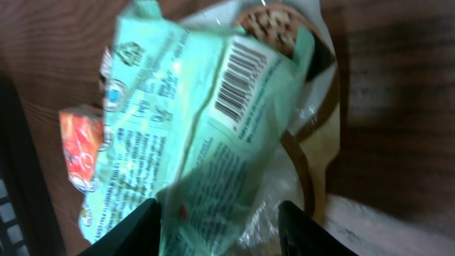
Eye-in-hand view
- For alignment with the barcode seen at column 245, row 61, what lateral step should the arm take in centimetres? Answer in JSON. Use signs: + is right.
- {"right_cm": 0.6}
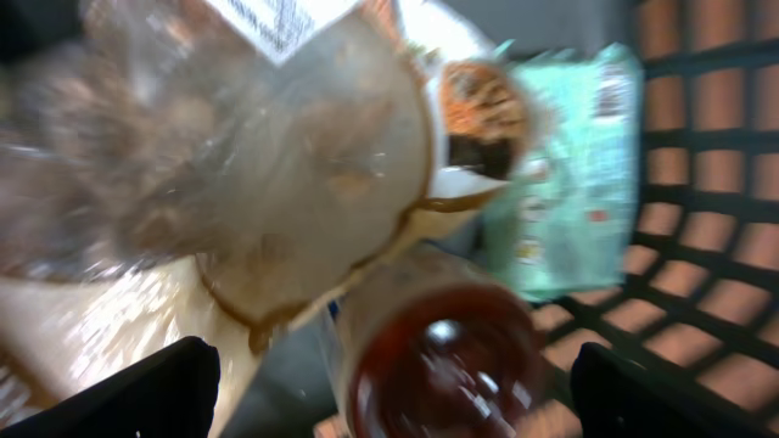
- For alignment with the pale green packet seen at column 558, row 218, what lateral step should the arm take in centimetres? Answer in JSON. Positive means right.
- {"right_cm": 7.7}
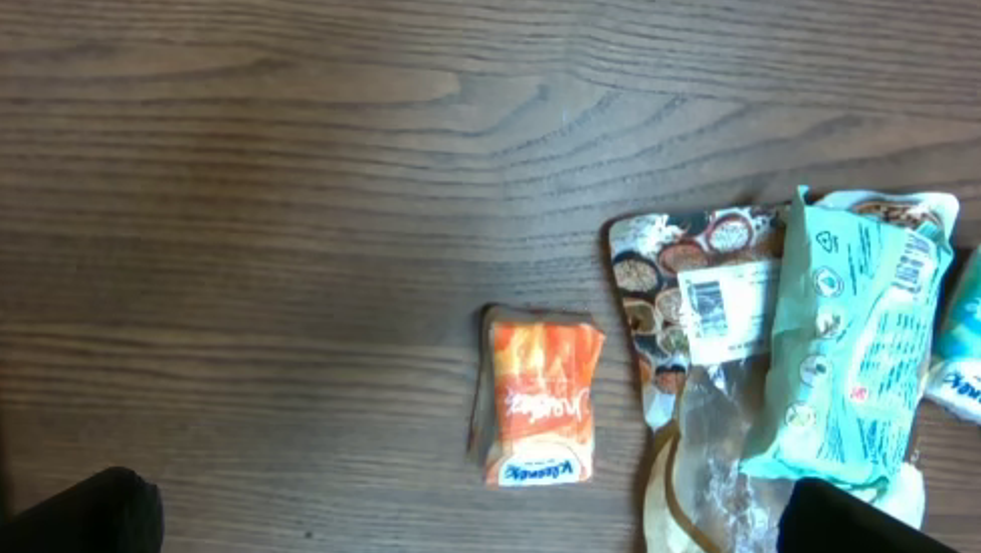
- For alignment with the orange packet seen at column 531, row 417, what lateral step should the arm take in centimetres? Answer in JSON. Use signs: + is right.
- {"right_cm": 2.9}
